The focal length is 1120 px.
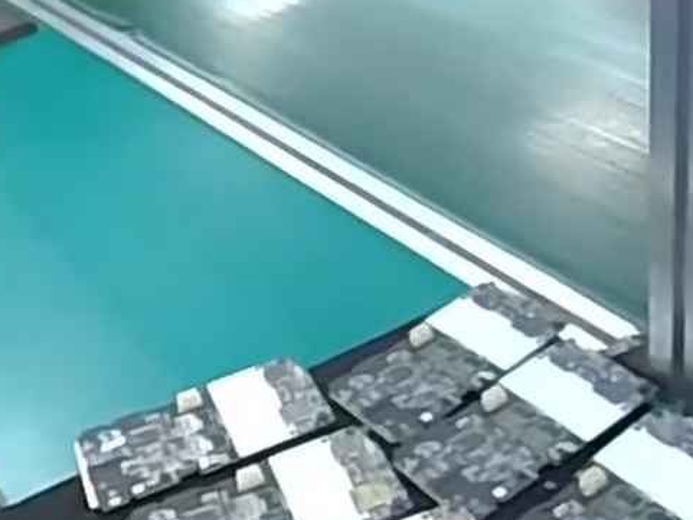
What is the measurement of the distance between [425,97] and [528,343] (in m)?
1.183

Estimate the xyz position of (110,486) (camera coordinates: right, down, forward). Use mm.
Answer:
(-122, 117, 591)

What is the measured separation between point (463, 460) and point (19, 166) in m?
0.570

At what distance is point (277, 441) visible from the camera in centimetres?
60.3

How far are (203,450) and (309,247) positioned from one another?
245 mm

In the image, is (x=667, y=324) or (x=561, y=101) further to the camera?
(x=561, y=101)

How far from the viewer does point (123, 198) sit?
932 millimetres

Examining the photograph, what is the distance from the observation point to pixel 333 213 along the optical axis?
830 millimetres

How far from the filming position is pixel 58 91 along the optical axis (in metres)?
1.072

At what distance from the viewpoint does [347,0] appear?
1.828 metres

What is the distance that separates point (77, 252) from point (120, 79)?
0.826 feet

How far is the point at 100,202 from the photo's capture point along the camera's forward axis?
934 millimetres

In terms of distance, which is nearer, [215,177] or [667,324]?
[667,324]

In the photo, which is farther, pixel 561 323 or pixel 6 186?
pixel 6 186

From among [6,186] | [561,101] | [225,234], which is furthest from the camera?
[561,101]

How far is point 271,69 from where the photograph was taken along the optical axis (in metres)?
1.921

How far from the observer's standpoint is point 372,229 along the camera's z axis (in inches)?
31.49

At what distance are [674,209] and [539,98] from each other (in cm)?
121.8

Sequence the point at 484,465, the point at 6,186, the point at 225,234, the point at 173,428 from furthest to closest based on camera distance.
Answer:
1. the point at 6,186
2. the point at 225,234
3. the point at 173,428
4. the point at 484,465

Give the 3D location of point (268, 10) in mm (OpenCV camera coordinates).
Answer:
(-134, -428, 1899)

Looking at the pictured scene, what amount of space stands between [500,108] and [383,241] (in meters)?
0.990

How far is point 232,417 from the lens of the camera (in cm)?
61.9

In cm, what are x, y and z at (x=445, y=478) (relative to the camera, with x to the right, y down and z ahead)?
(4.9, 10.8, 56.1)
